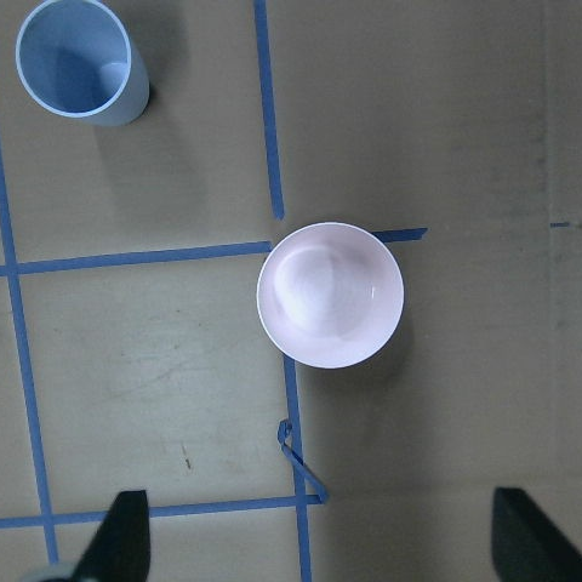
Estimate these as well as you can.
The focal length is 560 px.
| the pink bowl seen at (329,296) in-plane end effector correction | right: 31 millimetres, up: 19 millimetres |
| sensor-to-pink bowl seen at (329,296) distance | 498 millimetres |
